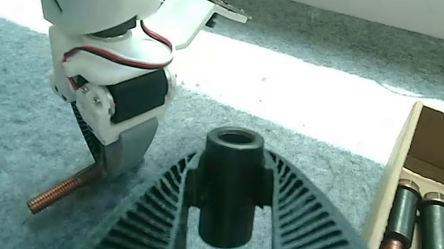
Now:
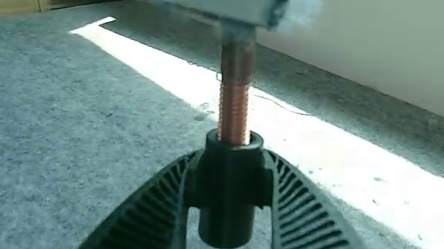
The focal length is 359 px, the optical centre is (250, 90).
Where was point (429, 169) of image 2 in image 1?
[312, 61]
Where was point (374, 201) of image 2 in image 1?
[260, 101]
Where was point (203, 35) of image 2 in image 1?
out of view
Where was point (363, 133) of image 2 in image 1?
[250, 38]
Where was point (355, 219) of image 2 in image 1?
[242, 122]
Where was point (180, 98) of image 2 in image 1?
[41, 33]
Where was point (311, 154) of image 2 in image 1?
[198, 67]
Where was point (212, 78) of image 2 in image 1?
hidden
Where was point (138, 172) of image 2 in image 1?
out of view
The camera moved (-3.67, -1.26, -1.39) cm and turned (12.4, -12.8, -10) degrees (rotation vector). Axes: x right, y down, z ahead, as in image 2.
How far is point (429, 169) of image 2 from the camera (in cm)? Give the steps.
In image 1: (312, 61)
Lens distortion: small
Corrected for the turn = (312, 61) rotated by (-12.4, 12.8, 10) degrees = (398, 159)
Shift in x = 398 - 429 = -31 px
Pixels from centre = 398 - 250 = 148 px
Depth = (focal length · move right - pixels from centre · move ahead) / shift = (359 · (-3.67) - 148 · (-1.39)) / (-31) = (-1317.53 - (-205.72)) / (-31) = -1111.81 / (-31) = 35.9 cm
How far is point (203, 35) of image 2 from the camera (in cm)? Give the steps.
In image 1: out of view, so can't triangulate
Estimated depth ≈ 61.3 cm
